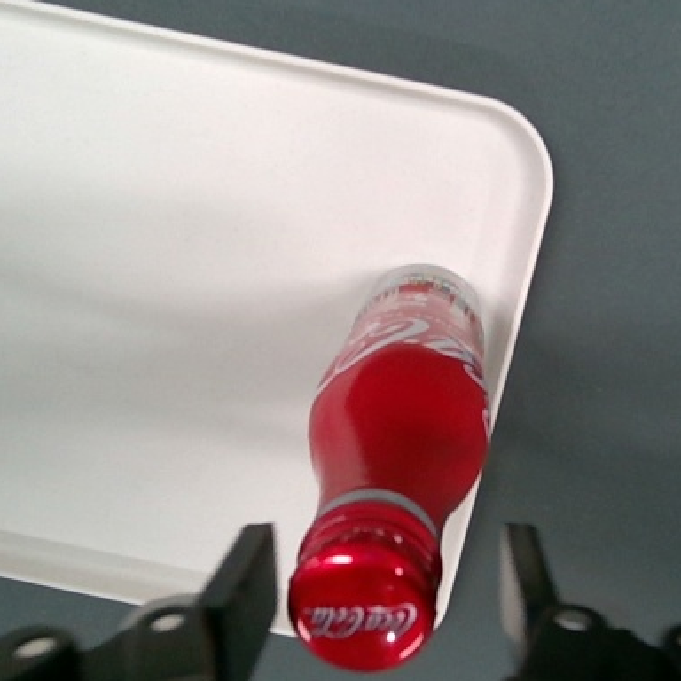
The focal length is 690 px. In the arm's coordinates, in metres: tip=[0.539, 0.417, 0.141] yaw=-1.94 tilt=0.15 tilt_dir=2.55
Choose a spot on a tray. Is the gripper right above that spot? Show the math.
Tray: pixel (116, 252)
Going straight down, the gripper lands at: (380, 557)
Error right in the image ≈ -0.129 m
Error up in the image ≈ 0.045 m
Image right, in the arm's axes = (cos(yaw), sin(yaw)) = (cos(-1.94), sin(-1.94)) = (-0.361, -0.933)
Image up, in the arm's axes = (-sin(yaw), cos(yaw)) = (0.933, -0.361)
Move = error right × image right + error up × image up = -0.129 × (-0.361, -0.933) + 0.045 × (0.933, -0.361) = (0.089, 0.104) m
Goal = tip + move = (0.539, 0.417) + (0.089, 0.104) = (0.628, 0.521) m
Length of the move = √(0.089² + 0.104²) = 0.137 m
Lined up (within 0.02 m)? 0.137 ≥ 0.02, so no
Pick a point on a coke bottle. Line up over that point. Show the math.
Coke bottle: pixel (394, 431)
Going straight down, the gripper lands at: (380, 557)
Error right in the image ≈ 0.003 m
Error up in the image ≈ 0.024 m
Image right, in the arm's axes = (cos(yaw), sin(yaw)) = (cos(-1.94), sin(-1.94)) = (-0.361, -0.933)
Image up, in the arm's axes = (-sin(yaw), cos(yaw)) = (0.933, -0.361)
Move = error right × image right + error up × image up = 0.003 × (-0.361, -0.933) + 0.024 × (0.933, -0.361) = (0.021, -0.011) m
Goal = tip + move = (0.539, 0.417) + (0.021, -0.011) = (0.560, 0.406) m
Length of the move = √(0.021² + (-0.011)²) = 0.024 m
Already lined up (within 0.02 m)? 0.024 ≥ 0.02, so no
